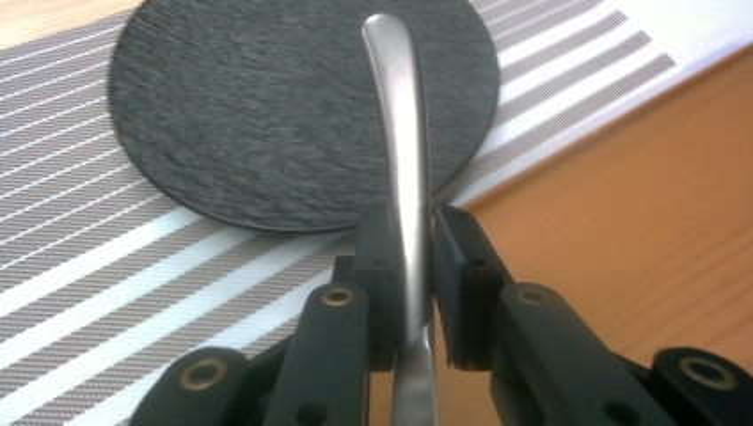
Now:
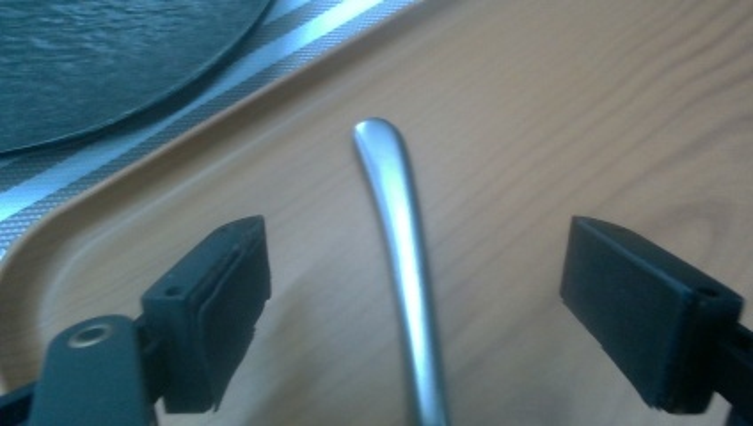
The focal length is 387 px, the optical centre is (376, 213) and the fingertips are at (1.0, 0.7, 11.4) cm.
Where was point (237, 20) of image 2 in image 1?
[458, 152]
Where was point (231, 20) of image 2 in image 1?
[456, 152]
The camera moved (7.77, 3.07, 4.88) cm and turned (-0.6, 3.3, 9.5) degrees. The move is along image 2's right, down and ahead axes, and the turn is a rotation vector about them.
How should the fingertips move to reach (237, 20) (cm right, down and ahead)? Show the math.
Same point in image 1: (458, 152)
Lens distortion: small
With the camera's turn undone = (458, 152) rotated by (0.6, -3.3, -9.5) degrees = (424, 138)
Parallax in x = 424 - 237 = 187 px
Pixels from centre = 424 - 376 = 48 px
Depth = (focal length * move right - pixels from centre * move ahead) / parallax = (387 * 7.77 - 48 * 4.88) / 187 = (3006.99 - 234.24) / 187 = 2772.75 / 187 = 14.8 cm
Right of the camera = (x - centre x) * depth / focal length = (237 - 376) * 14.8 / 387 = -5.3 cm
Down from the camera = (y - centre y) * depth / focal length = (20 - 213) * 14.8 / 387 = -7.4 cm
Offset = (right, down, depth) - fingertips = (-5.3, -7.4, 14.8) - (1.0, 0.7, 11.4) = (-6.3, -8.1, 3.4) cm
Would closing now pinch that exact spot? no
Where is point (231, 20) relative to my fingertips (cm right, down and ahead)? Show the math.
Same point in image 1: (456, 152)
Lens distortion: small
With the camera's turn undone = (456, 152) rotated by (0.6, -3.3, -9.5) degrees = (422, 138)
Parallax in x = 422 - 231 = 191 px
Pixels from centre = 422 - 376 = 46 px
Depth = (focal length * move right - pixels from centre * move ahead) / parallax = (387 * 7.77 - 46 * 4.88) / 191 = (3006.99 - 224.48) / 191 = 2782.51 / 191 = 14.6 cm
Right of the camera = (x - centre x) * depth / focal length = (231 - 376) * 14.6 / 387 = -5.5 cm
Down from the camera = (y - centre y) * depth / focal length = (20 - 213) * 14.6 / 387 = -7.3 cm
Offset = (right, down, depth) - fingertips = (-5.5, -7.3, 14.6) - (1.0, 0.7, 11.4) = (-6.5, -8.0, 3.2) cm
Would closing now pinch that exact spot? no
